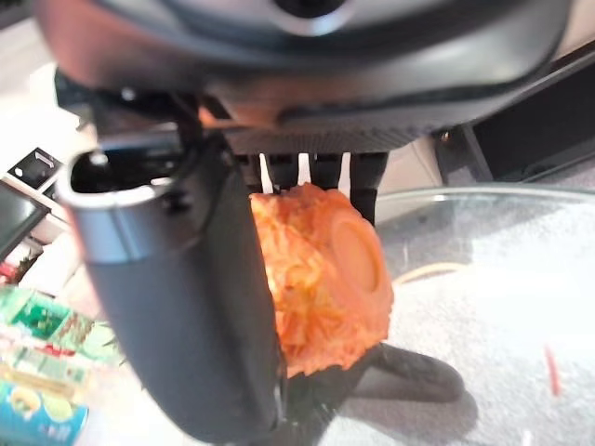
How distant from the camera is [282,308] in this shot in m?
0.104

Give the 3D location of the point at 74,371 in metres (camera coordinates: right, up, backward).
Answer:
(-0.338, -0.212, -0.427)

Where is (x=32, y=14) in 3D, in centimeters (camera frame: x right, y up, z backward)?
(-4.3, 3.6, -4.4)

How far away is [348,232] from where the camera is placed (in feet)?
0.389

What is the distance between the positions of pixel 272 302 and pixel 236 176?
0.129 ft

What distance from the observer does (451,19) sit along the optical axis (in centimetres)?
4.4

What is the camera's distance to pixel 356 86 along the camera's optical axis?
52 millimetres

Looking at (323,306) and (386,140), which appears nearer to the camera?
(386,140)

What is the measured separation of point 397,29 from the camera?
0.044m

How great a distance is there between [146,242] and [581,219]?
8.10 inches

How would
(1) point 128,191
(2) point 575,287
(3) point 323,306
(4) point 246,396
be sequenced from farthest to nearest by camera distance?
(2) point 575,287, (3) point 323,306, (4) point 246,396, (1) point 128,191

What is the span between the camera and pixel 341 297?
108 mm

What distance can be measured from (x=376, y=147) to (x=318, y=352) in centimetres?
7.5

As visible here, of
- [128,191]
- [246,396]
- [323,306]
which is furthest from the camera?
[323,306]

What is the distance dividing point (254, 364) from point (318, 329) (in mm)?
37

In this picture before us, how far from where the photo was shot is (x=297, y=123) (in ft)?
0.209

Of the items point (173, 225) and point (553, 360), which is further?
point (553, 360)

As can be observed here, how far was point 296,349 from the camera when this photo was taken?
0.337 feet

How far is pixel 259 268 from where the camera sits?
0.237 feet

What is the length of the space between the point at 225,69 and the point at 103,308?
53 millimetres

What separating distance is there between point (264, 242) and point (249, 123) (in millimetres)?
54

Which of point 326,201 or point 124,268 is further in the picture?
point 326,201

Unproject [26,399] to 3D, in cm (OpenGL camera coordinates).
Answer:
(-34.7, -21.4, -35.3)
